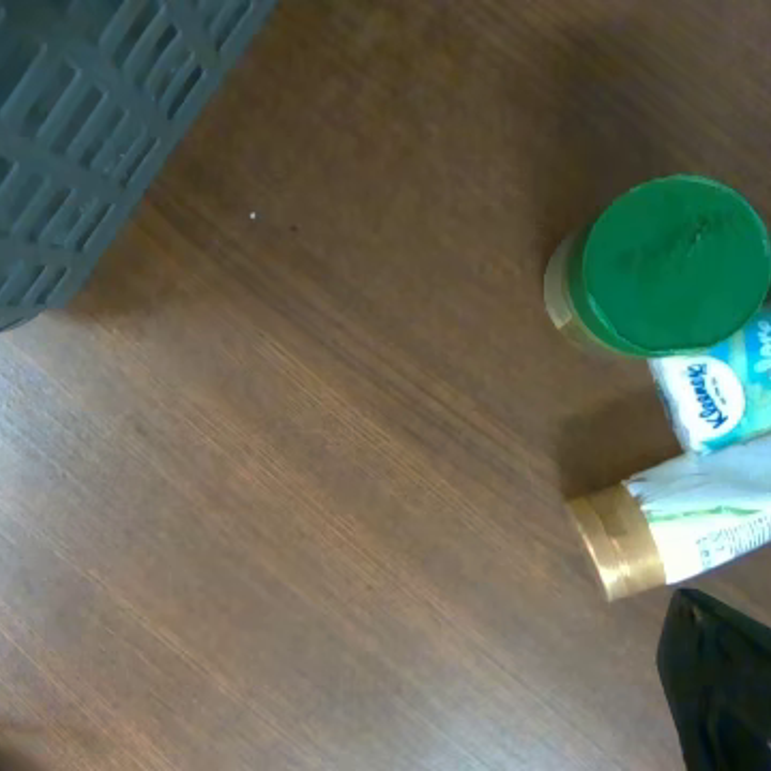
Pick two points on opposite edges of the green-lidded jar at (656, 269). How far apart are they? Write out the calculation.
Real size ~ 6.1 cm
Opposite edges: (608, 209), (714, 341)
Apparent size = sqrt((714 - 608)**2 + (341 - 209)**2) = 169 px
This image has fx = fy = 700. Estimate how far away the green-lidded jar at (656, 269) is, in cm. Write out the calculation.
Depth = focal length * real size / apparent size = 700 * 6.1 / 169 = 25.3 cm
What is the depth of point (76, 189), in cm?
27.6
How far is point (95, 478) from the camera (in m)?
0.378
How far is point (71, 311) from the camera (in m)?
0.376
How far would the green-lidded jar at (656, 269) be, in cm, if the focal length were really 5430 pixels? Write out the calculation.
Depth = focal length * real size / apparent size = 5430 * 6.1 / 169 = 196.0 cm
